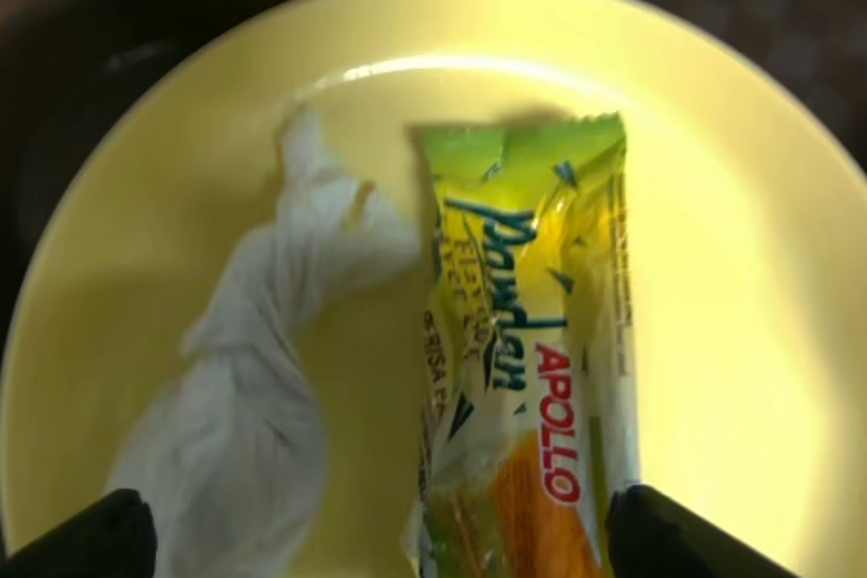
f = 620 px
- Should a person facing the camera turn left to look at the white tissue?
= no
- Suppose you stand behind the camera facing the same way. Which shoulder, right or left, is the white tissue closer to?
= left
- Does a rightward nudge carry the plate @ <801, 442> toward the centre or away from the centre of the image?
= away from the centre
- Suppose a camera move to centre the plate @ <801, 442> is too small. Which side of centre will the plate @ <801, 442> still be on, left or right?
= right
